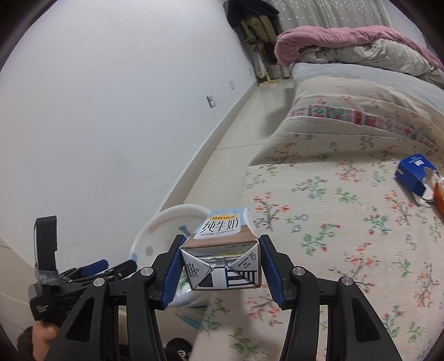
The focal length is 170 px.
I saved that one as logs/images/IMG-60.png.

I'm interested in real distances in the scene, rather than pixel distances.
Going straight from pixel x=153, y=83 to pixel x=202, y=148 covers 47.7 cm.
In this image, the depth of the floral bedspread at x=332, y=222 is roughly 17.6 cm.
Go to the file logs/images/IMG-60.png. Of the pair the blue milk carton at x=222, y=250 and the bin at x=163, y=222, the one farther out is the bin.
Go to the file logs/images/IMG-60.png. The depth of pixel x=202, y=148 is 98.0 cm.
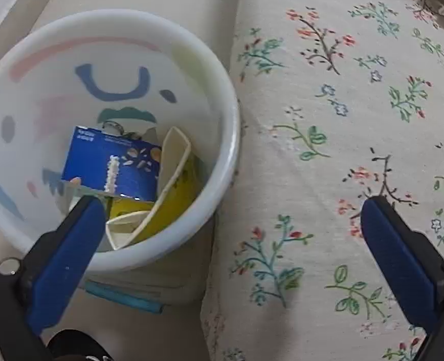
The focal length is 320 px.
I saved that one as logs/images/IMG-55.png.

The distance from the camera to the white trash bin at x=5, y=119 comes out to 19.8 cm.
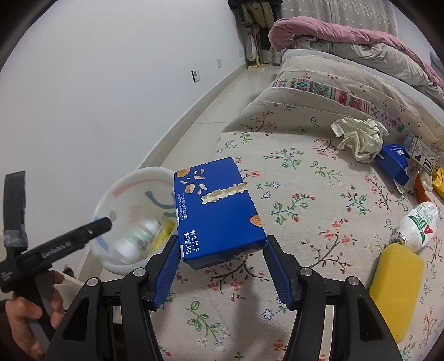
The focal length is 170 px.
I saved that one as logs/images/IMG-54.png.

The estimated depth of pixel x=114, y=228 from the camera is 28.1 cm.
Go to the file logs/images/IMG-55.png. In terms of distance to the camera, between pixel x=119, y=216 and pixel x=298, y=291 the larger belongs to pixel x=119, y=216.
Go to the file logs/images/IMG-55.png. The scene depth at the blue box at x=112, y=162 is 28.9 cm.
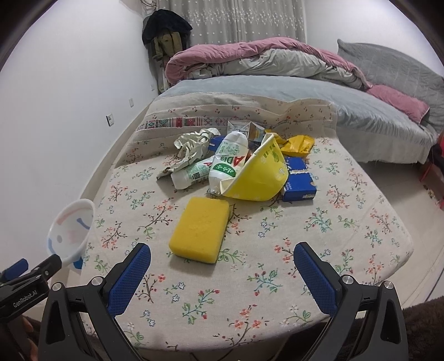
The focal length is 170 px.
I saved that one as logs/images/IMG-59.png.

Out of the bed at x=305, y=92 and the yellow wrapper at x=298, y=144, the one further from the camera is the bed.
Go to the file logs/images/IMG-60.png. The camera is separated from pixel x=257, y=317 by 13.7 cm.
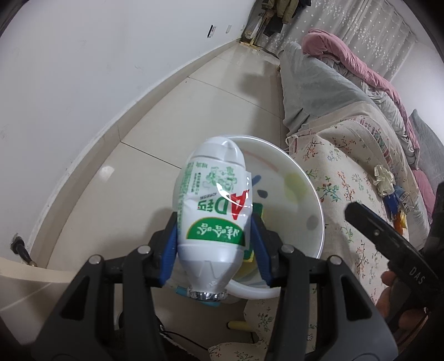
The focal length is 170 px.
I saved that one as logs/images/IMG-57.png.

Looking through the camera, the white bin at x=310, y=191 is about 20.7 cm away.
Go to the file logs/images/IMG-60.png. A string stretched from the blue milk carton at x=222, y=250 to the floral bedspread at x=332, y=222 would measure 15.6 cm.
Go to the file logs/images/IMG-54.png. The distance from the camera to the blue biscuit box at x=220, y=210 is 12.3 cm.
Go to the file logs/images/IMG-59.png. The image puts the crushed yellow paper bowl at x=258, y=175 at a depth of 23.6 cm.
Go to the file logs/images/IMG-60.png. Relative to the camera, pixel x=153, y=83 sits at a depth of 63.1 cm.
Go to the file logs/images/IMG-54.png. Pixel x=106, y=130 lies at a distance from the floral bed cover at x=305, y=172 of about 64.3 cm.
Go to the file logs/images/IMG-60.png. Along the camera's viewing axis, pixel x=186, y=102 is 85.5 cm out.
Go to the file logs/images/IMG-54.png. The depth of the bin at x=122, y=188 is 28.5 cm.
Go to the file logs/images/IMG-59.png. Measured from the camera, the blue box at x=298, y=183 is 26.2 cm away.
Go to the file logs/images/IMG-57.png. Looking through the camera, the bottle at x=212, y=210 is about 10.5 cm away.
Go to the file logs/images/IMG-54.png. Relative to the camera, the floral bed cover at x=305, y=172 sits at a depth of 19.8 cm.
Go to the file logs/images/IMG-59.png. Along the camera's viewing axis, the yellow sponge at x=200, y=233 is 20.6 cm out.
